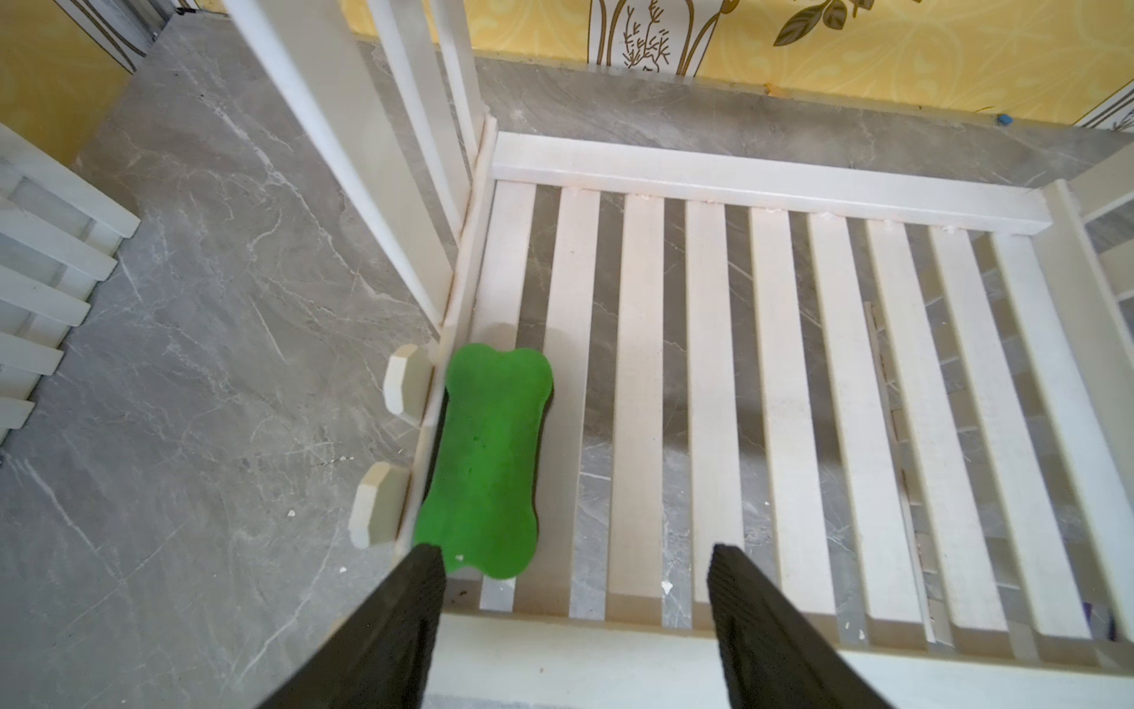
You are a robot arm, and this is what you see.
Could you tell me the width of the green eraser at (478, 513)?
A. 2cm B. 3cm
B

